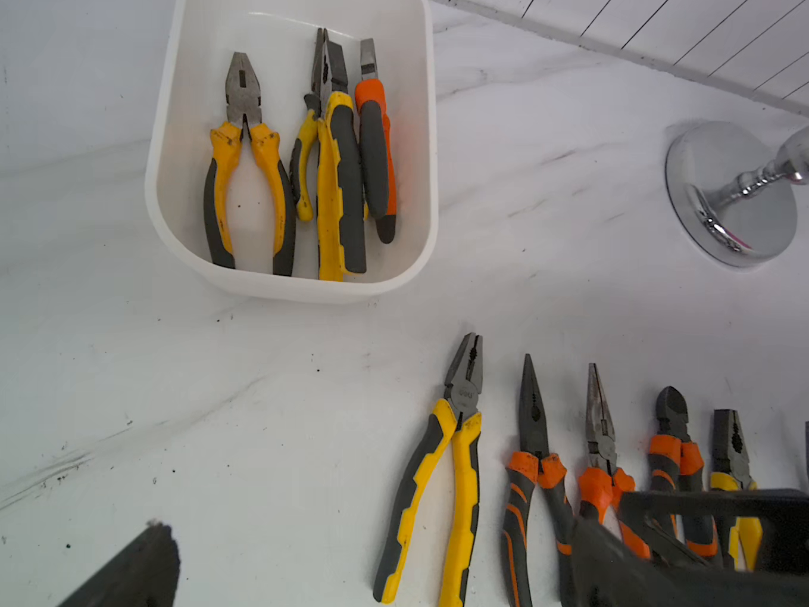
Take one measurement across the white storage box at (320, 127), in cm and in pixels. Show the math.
Physical span ≈ 16.6 cm
Edges: (153, 127), (434, 127)
Apparent span = 434 − 153 = 281 px
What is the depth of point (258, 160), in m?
0.283
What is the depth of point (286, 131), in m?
0.305
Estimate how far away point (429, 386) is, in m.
0.289
